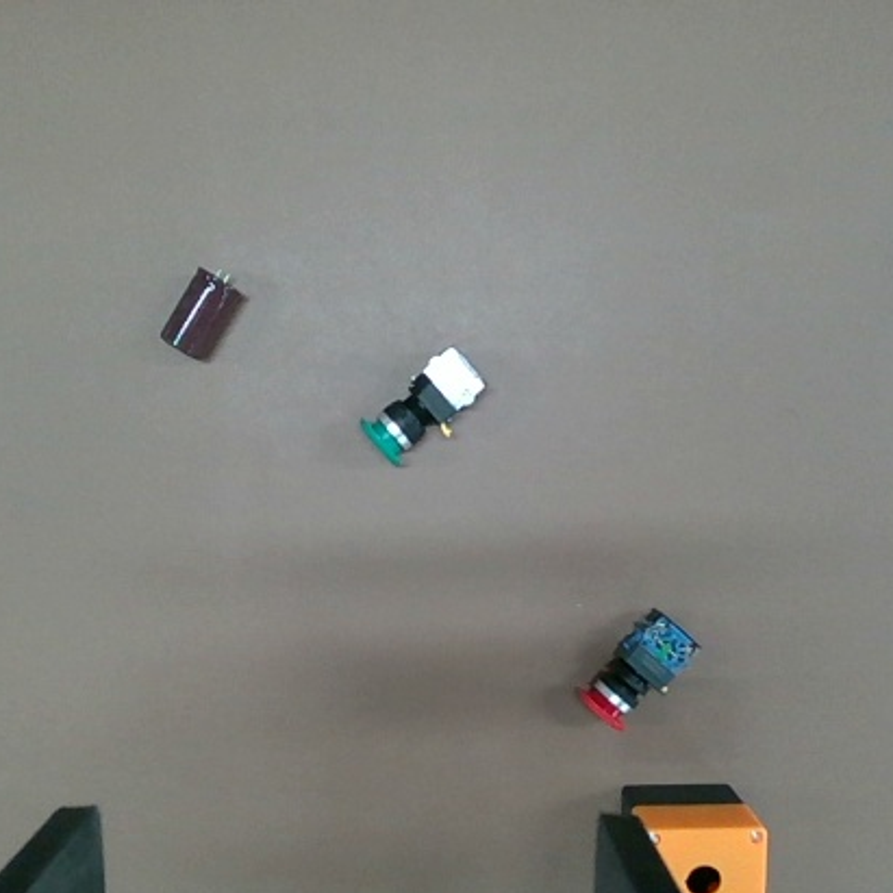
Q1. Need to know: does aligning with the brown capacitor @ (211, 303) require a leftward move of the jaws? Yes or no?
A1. yes

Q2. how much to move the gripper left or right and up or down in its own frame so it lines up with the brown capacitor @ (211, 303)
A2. 11.0 centimetres left and 15.5 centimetres up.

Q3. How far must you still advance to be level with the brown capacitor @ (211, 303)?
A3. 37.8 centimetres.

